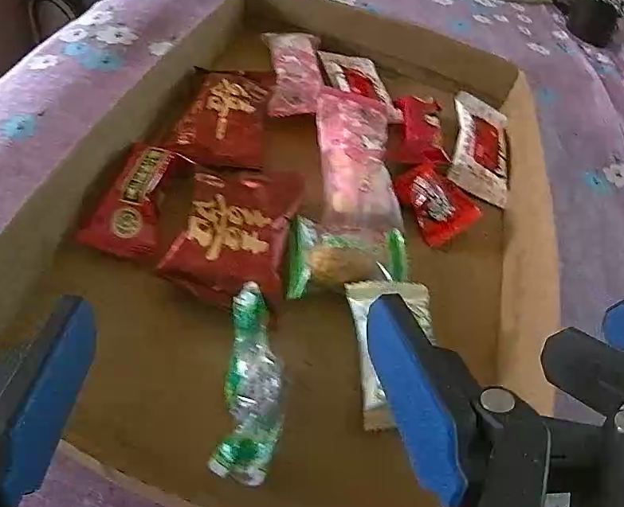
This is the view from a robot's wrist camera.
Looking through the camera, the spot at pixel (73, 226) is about 196 millimetres away.
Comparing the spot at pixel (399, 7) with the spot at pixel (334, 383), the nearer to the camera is the spot at pixel (334, 383).
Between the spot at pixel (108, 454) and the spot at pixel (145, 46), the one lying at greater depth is the spot at pixel (145, 46).
